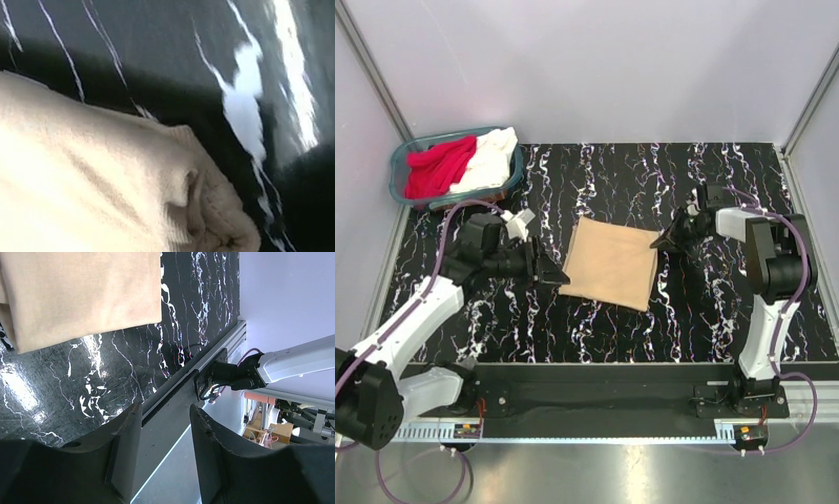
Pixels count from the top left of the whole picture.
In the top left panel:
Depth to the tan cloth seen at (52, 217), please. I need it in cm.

~19.0 cm.

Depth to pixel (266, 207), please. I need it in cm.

~11.9 cm.

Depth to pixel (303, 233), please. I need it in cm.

~11.3 cm.

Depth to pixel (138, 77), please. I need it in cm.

~13.4 cm.

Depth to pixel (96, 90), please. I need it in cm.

~15.3 cm.

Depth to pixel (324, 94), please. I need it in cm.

~9.1 cm.

